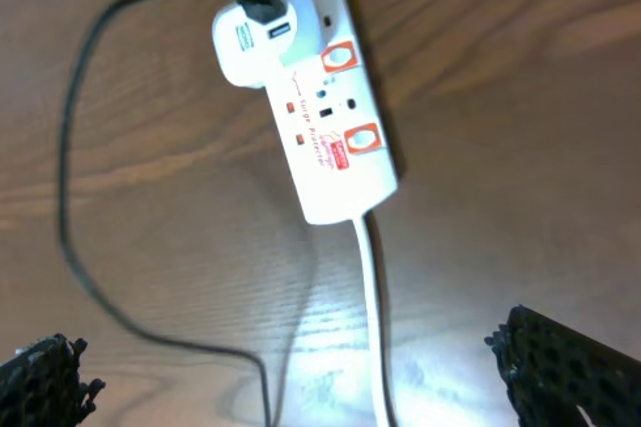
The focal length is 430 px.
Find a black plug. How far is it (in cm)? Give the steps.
Pixel: (266, 8)
Edge pixels: (248, 0), (281, 16)
Apparent size = √((281 - 248)² + (16 - 0)²) = 37 px
Real size ≈ 2.1 cm
Distance from the camera = focal length × real size / apparent size = 430 × 2.1 / 37 = 24.4 cm
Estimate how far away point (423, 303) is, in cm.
30.1
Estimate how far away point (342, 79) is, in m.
0.27
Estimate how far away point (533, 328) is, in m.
0.08
